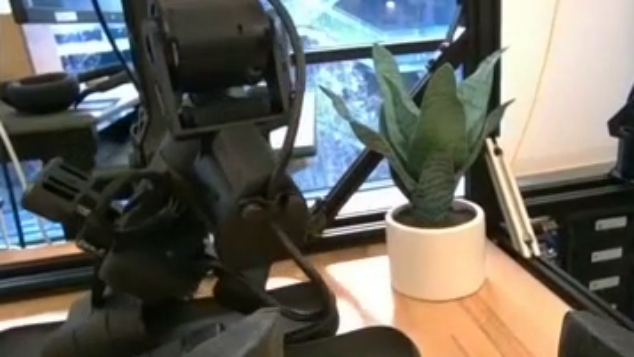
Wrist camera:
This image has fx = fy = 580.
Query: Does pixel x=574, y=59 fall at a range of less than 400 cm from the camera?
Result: Yes.
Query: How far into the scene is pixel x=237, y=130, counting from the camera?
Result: That's 36.7 cm.
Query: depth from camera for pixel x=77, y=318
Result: It's roughly 45.3 cm from the lens.
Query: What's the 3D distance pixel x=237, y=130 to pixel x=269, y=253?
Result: They're about 7.9 cm apart.
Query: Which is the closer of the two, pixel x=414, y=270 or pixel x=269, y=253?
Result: Pixel x=269, y=253 is nearer.
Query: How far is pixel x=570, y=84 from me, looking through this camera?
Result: That's 307.0 cm.
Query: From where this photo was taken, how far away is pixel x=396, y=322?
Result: 50.8 cm, roughly.
